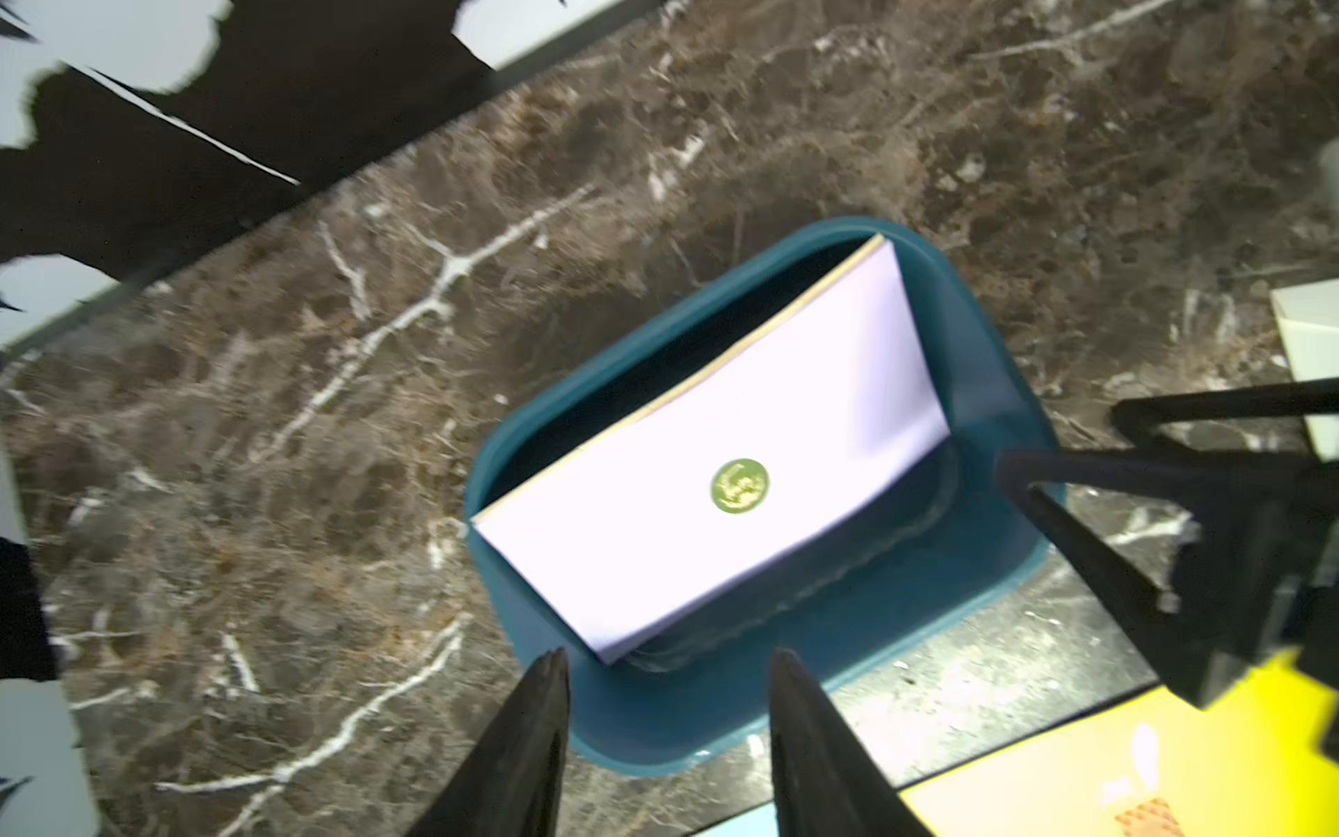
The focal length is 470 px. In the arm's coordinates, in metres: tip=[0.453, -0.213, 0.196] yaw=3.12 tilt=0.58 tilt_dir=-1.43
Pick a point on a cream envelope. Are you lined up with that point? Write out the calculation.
Cream envelope: at (774, 443)
Spot straight below the gripper: (690, 544)
Error right in the image ≈ 0.042 m
Error up in the image ≈ 0.047 m
Image right, in the arm's axes = (cos(yaw), sin(yaw)) = (cos(3.12), sin(3.12)) = (-1.000, 0.022)
Image up, in the arm's axes = (-sin(yaw), cos(yaw)) = (-0.022, -1.000)
Move = error right * image right + error up * image up = 0.042 * (-1.000, 0.022) + 0.047 * (-0.022, -1.000) = (-0.043, -0.046) m
Target = tip + move = (0.453, -0.213) + (-0.043, -0.046) = (0.410, -0.259) m
Length of the move = sqrt((-0.043)^2 + (-0.046)^2) = 0.063 m
Lined up (within 0.02 m)? 0.063 >= 0.02, so no
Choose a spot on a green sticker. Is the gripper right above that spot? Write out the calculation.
Green sticker: at (741, 480)
Spot straight below the gripper: (690, 544)
Error right in the image ≈ 0.026 m
Error up in the image ≈ 0.030 m
Image right, in the arm's axes = (cos(yaw), sin(yaw)) = (cos(3.12), sin(3.12)) = (-1.000, 0.022)
Image up, in the arm's axes = (-sin(yaw), cos(yaw)) = (-0.022, -1.000)
Move = error right * image right + error up * image up = 0.026 * (-1.000, 0.022) + 0.030 * (-0.022, -1.000) = (-0.027, -0.029) m
Target = tip + move = (0.453, -0.213) + (-0.027, -0.029) = (0.426, -0.242) m
Length of the move = sqrt((-0.027)^2 + (-0.029)^2) = 0.040 m
Lined up (within 0.02 m)? 0.040 >= 0.02, so no
